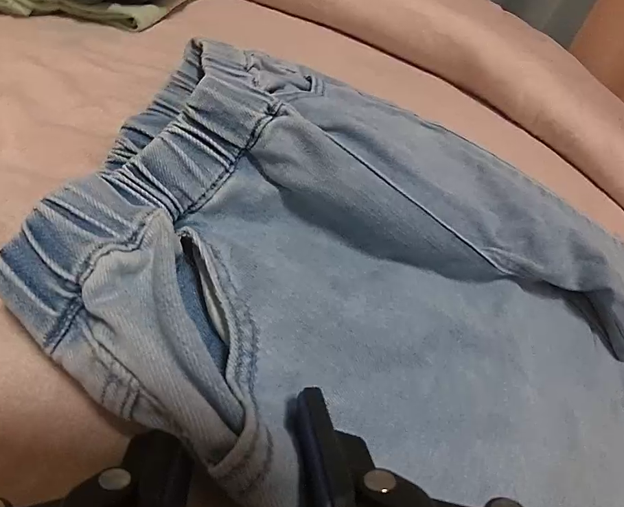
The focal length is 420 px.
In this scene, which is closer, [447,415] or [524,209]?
[447,415]

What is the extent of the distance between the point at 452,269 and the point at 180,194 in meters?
0.125

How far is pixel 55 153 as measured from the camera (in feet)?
0.525

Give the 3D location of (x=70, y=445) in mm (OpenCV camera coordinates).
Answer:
(-63, 51, 90)

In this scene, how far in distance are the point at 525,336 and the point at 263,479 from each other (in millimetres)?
156

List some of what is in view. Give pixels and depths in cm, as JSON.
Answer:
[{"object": "elastic waistband", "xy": [142, 156], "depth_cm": 13.8}]

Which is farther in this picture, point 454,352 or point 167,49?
point 167,49

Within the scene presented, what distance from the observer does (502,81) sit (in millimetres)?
438

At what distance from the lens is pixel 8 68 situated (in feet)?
0.638

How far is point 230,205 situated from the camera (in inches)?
6.20

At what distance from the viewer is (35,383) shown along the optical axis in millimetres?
96

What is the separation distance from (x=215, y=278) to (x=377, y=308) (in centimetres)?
6.3

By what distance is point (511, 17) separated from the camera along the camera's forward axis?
2.725ft

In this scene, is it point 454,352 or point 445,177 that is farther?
point 445,177

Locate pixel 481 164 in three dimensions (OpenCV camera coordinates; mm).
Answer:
(113, -60, 259)

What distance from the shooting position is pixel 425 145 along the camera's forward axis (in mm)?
259

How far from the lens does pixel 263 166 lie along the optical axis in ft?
0.521

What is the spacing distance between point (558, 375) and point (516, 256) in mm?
66
